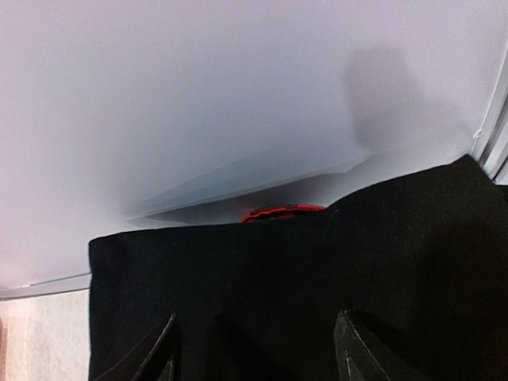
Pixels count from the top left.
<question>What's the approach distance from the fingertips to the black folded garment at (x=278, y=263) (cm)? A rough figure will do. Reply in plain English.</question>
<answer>The axial distance from the jaws to the black folded garment at (x=278, y=263) is 4 cm.</answer>
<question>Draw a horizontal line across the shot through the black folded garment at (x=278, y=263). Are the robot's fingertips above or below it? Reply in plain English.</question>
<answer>In the shot, the robot's fingertips are below the black folded garment at (x=278, y=263).</answer>
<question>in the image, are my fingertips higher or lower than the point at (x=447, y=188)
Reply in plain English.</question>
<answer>In the image, the fingertips appear lower than the point at (x=447, y=188).</answer>
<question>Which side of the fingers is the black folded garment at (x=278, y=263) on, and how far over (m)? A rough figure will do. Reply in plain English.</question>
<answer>Compared with the fingertips, the black folded garment at (x=278, y=263) sits off to the side by 0.01 m right.</answer>
